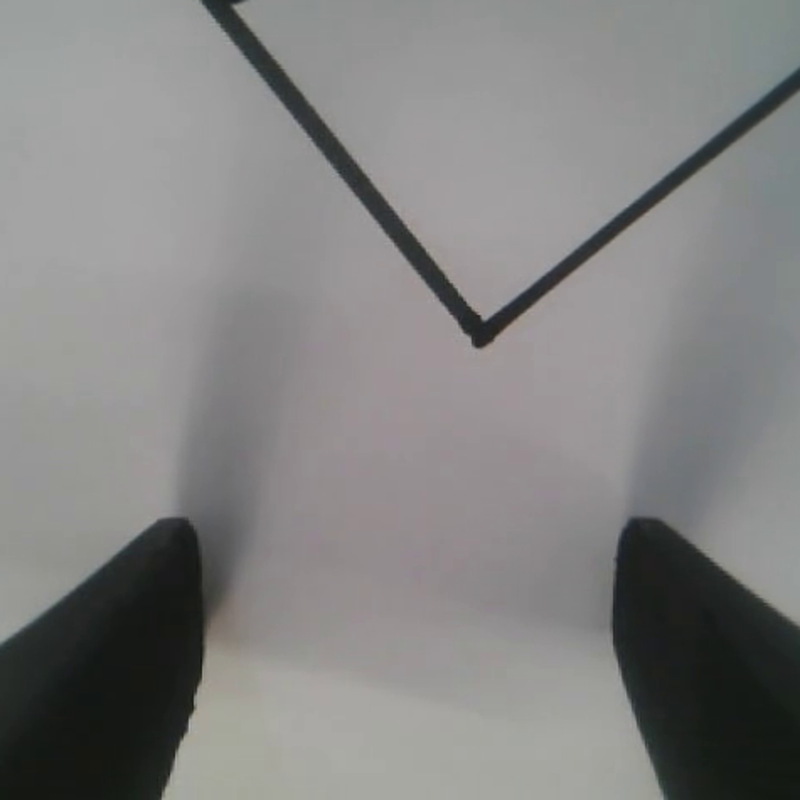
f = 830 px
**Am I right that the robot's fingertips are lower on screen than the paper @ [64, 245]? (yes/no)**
Yes

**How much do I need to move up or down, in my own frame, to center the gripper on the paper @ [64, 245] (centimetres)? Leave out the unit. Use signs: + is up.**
4.3

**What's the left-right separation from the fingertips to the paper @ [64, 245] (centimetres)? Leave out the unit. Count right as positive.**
-5.3

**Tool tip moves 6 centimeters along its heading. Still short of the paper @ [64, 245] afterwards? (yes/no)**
No

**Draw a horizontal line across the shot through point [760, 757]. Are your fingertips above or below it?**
Above

